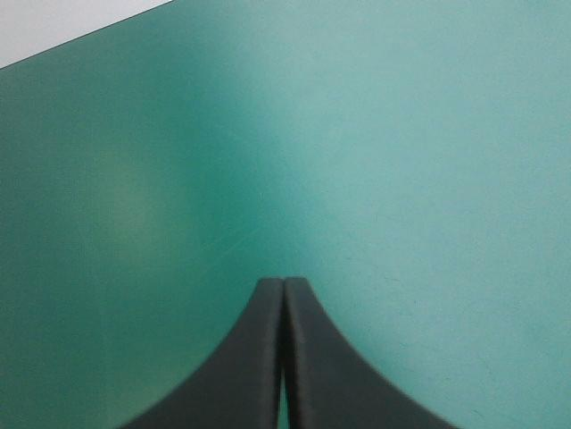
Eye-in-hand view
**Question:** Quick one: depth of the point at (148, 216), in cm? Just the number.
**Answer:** 47.7

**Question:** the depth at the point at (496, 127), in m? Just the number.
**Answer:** 0.440

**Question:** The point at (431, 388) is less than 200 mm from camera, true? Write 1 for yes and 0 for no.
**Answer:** 0

